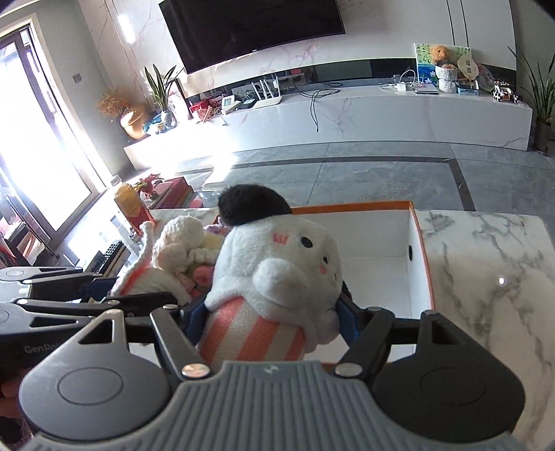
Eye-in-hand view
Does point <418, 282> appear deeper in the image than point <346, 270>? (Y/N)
N
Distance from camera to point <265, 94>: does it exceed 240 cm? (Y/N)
N
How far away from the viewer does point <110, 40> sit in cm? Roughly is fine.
160 cm
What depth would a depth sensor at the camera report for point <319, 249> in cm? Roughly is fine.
11 cm
